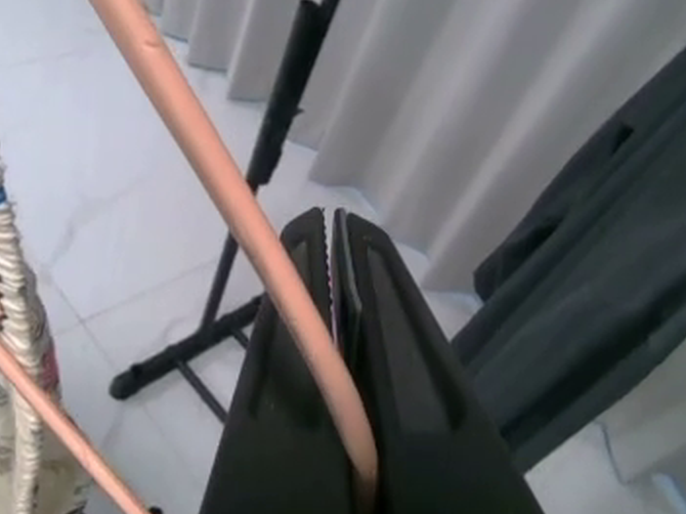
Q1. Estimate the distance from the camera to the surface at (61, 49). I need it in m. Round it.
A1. It's roughly 1.7 m from the lens.

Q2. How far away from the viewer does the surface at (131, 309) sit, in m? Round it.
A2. It's roughly 1.3 m from the lens.

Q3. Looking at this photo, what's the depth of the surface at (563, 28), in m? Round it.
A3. About 1.2 m from the camera.

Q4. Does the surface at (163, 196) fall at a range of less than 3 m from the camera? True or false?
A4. True

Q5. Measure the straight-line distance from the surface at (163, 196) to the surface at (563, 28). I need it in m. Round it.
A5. I'd say 0.9 m.

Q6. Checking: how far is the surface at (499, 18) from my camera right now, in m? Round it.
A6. Roughly 1.3 m from the viewpoint.

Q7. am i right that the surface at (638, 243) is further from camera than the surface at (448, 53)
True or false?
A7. False

